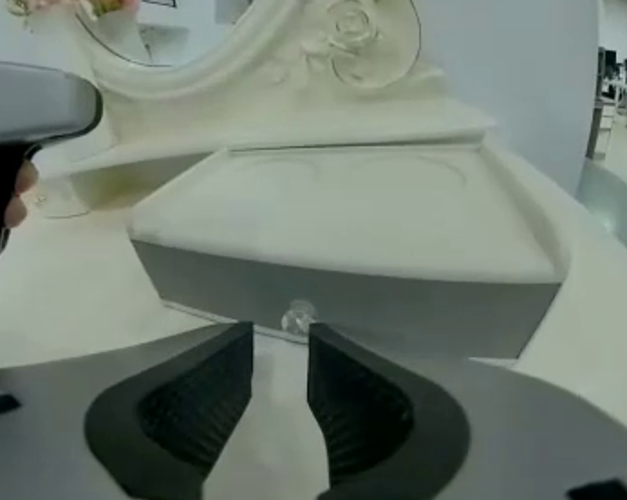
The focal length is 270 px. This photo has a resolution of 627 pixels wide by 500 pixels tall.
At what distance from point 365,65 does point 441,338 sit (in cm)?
30.4

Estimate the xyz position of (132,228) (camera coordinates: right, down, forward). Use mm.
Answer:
(-116, -10, 155)

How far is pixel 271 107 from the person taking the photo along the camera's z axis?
332 mm

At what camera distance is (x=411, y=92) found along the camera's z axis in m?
0.297

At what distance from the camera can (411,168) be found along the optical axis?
0.606ft

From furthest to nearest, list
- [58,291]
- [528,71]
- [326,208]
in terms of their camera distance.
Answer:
[528,71] > [58,291] > [326,208]

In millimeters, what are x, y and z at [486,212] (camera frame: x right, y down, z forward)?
(94, -17, 135)

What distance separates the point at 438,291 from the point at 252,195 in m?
0.129

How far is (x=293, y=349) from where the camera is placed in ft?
0.548

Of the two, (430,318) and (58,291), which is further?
(58,291)

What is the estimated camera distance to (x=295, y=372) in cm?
15.4

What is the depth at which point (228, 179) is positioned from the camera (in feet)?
0.683

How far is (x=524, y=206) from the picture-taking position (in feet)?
0.409

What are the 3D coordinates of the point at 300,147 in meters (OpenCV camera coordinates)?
(-0.011, -0.096, 0.241)

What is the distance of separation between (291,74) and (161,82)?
7.60 inches

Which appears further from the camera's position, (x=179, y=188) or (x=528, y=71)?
(x=528, y=71)

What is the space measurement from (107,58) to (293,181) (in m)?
0.397

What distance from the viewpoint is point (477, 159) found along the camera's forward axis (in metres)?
0.184

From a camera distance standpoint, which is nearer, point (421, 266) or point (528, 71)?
point (421, 266)

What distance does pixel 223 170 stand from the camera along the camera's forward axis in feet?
0.741

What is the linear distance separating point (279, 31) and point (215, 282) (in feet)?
0.992

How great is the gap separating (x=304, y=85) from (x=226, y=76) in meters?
0.106

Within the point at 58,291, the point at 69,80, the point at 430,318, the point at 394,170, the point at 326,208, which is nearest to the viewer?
the point at 69,80
